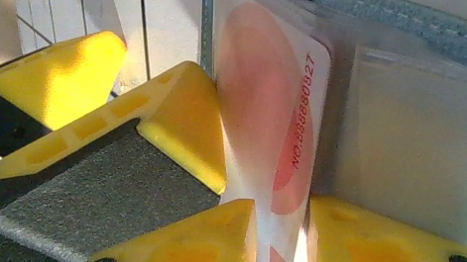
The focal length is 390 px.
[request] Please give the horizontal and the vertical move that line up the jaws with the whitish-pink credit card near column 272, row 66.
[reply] left 0.2 cm, up 3.2 cm
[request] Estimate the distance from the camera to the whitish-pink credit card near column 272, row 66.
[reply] approx. 9.3 cm
